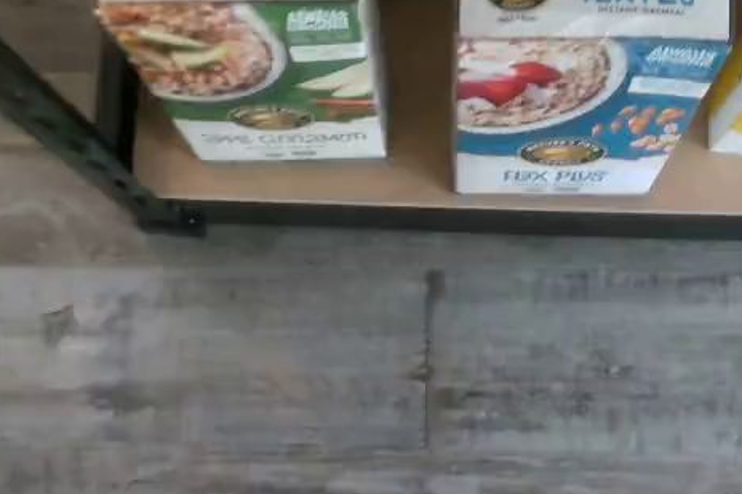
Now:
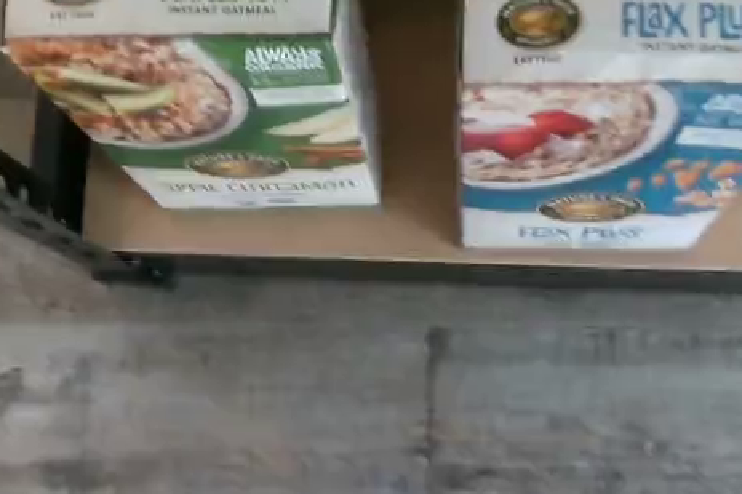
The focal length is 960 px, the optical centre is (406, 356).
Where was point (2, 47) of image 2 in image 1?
[96, 9]
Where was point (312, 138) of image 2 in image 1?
[334, 92]
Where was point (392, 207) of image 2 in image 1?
[396, 162]
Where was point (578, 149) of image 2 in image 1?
[550, 97]
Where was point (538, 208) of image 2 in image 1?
[519, 152]
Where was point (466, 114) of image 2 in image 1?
[461, 64]
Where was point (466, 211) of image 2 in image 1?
[459, 157]
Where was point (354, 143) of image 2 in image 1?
[368, 96]
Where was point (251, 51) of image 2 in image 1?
[293, 14]
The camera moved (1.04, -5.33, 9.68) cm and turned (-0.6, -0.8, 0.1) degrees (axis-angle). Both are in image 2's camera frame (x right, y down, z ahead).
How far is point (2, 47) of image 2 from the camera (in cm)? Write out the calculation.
In image 1: (96, 9)
Lens distortion: small
With the camera's turn undone = (96, 9) rotated by (0.6, 0.8, -0.1) degrees = (109, 0)
Parallax in x = 109 - 2 = 107 px
Pixels from centre = 109 - 406 = -297 px
Depth = (focal length · move right - pixels from centre · move ahead) / parallax = (960 · 1.04 - (-297) · 9.68) / 107 = (998.4 - (-2874.96)) / 107 = 3873.36 / 107 = 36.2 cm
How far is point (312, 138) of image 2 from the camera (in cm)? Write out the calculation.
In image 1: (334, 92)
Lens distortion: small
With the camera's turn undone = (334, 92) rotated by (0.6, 0.8, -0.1) degrees = (347, 82)
Parallax in y = 82 - 138 = -56 px
Pixels from centre = 82 - 356 = -274 px
Depth = (focal length · move down - pixels from centre · move ahead) / parallax = (960 · (-5.33) - (-274) · 9.68) / (-56) = (-5116.8 - (-2652.32)) / (-56) = -2464.48 / (-56) = 44.0 cm
